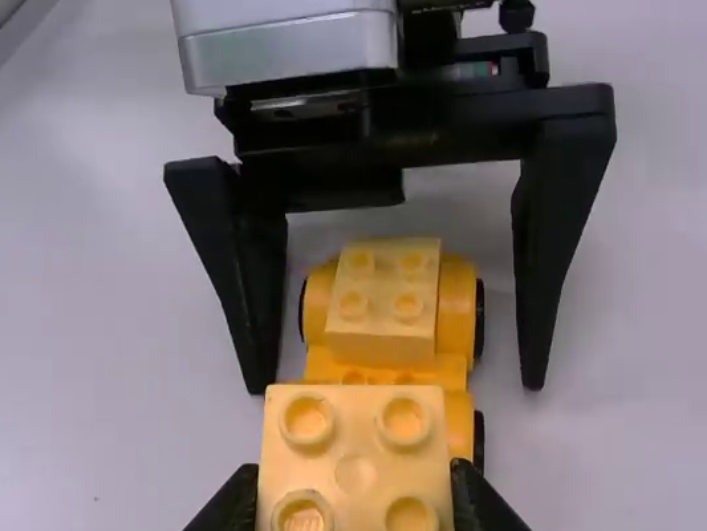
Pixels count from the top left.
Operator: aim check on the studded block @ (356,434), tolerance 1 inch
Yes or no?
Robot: Yes.
